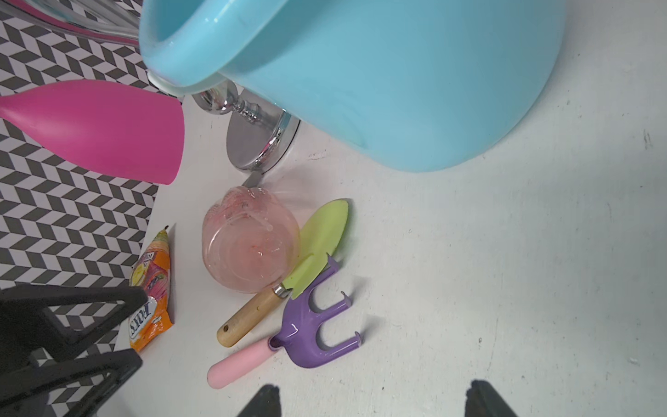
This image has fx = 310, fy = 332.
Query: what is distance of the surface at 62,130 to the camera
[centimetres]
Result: 25.6 cm
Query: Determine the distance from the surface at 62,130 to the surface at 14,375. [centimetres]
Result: 16.6 cm
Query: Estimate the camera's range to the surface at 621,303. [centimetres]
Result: 14.5 cm
